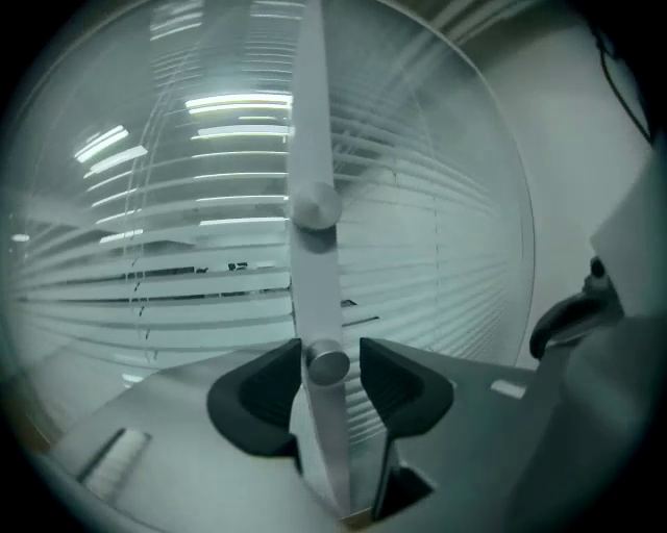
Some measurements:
Q1. Camera distance of the small round metal knob at (328,364) (inches)?
A1. roughly 4.0 in

Q2. Report the depth value at the spot at pixel (324,270). Report lengths in inches.
A2. roughly 3.9 in

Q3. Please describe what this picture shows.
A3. A fisheye view from a gripper with two dark jaws facing a pale vertical bar with round metal knobs, in front of glass with horizontal blinds and reflected ceiling lights.

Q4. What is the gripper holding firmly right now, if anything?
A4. Nothing

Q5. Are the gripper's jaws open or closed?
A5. Open

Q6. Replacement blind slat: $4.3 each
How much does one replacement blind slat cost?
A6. One replacement blind slat costs $4.3.

Q7. Taking 7 in as the threshold, is the spot at pixel (273,306) beyond it from the camera? Return a boolean.
A7. false

Q8. I'm wondering how far the spot at pixel (313,316) is from the small round metal knob at (328,364). Report lengths in inches.
A8. roughly 1.5 in

